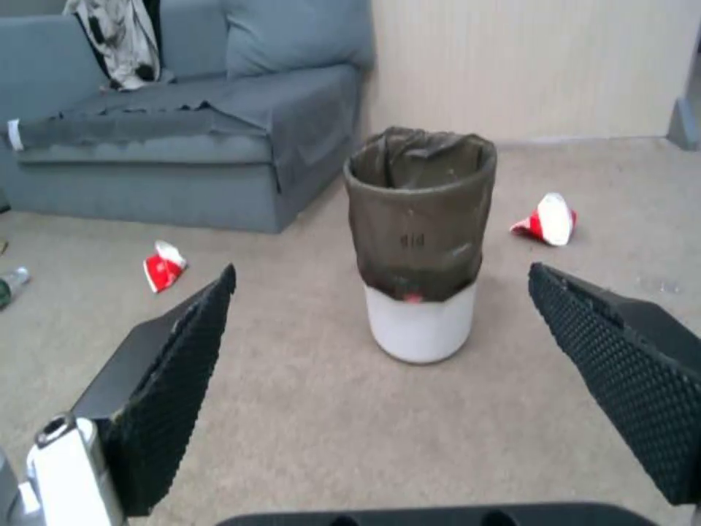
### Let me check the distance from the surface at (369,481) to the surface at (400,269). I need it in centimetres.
24.2

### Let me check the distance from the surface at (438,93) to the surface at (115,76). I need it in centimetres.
149.7

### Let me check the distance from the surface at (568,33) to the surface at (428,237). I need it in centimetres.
123.8

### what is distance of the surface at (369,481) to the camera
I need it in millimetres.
491

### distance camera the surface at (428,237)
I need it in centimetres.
54.8

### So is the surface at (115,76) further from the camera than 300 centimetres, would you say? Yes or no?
No.

